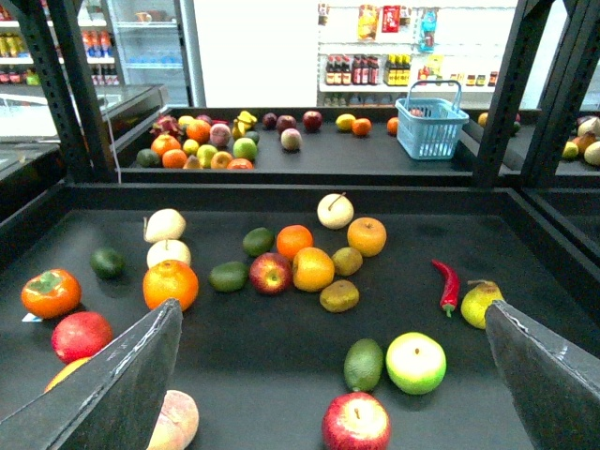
<question>If the red chili at (x=448, y=302) were pushed directly away from the centre of the photo, which way would it move in the image, right or left?</question>
<answer>Right</answer>
<question>If one sentence says the green-yellow apple at (x=415, y=358) is not left of centre and another says the green-yellow apple at (x=415, y=358) is not right of centre, which sentence is wrong, the second or the first?</question>
<answer>The second</answer>
<question>Cropping in from just one edge, from which edge, bottom or top, would the pear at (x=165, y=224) survive longer than the green-yellow apple at (x=415, y=358)?</question>
<answer>Bottom</answer>
<question>Which way, right or left in the camera's view, would the red apple at (x=354, y=424) move if kicked on the side turned toward the red chili at (x=448, y=302)?</question>
<answer>Left</answer>
<question>If an ultrasonic sensor beside the lens pinged both, which echo would return first: the red apple at (x=354, y=424) or the pear?</question>
<answer>The red apple</answer>
<question>If a cloth is pulled across the picture starting from the left edge, which gets covered first: the pear or the red apple at (x=354, y=424)?</question>
<answer>The pear</answer>
